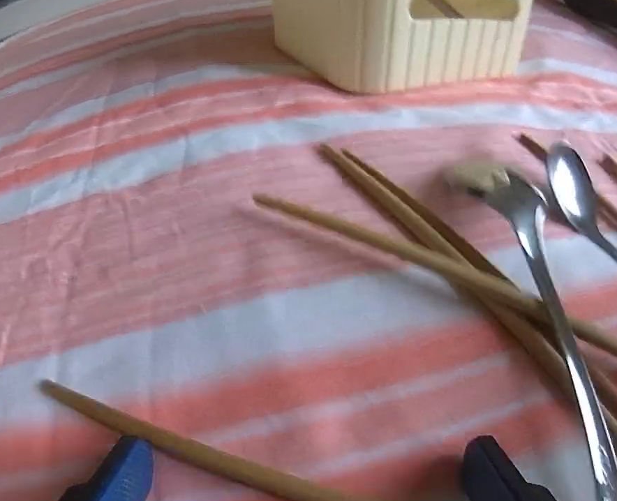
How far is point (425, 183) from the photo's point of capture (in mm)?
186

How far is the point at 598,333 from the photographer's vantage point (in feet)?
0.413

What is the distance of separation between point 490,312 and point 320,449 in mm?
76

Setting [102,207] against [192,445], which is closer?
[192,445]

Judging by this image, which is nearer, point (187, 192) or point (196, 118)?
point (187, 192)

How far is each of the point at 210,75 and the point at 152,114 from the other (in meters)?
0.054

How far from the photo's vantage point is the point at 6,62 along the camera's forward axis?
369 millimetres

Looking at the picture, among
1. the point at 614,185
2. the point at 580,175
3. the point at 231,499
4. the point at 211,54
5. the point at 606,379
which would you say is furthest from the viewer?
the point at 211,54

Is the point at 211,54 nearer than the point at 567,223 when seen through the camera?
No

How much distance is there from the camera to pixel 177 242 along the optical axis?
0.162 m

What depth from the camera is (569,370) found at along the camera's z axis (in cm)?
11.8

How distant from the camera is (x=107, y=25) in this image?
391mm

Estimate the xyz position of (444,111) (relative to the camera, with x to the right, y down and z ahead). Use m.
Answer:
(0.077, -0.082, 0.233)

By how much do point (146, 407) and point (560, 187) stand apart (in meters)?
0.187

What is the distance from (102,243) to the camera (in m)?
0.163

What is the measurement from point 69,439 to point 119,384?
0.080 ft

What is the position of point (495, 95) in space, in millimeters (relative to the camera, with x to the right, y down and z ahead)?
(121, -106, 254)

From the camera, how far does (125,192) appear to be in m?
0.184

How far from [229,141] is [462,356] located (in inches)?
5.81

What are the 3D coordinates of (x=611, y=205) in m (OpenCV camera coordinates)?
(0.153, -0.030, 0.180)

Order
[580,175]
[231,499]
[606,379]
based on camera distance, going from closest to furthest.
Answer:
[231,499] → [606,379] → [580,175]

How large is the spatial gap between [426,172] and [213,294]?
0.111 meters

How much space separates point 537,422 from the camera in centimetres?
11.2
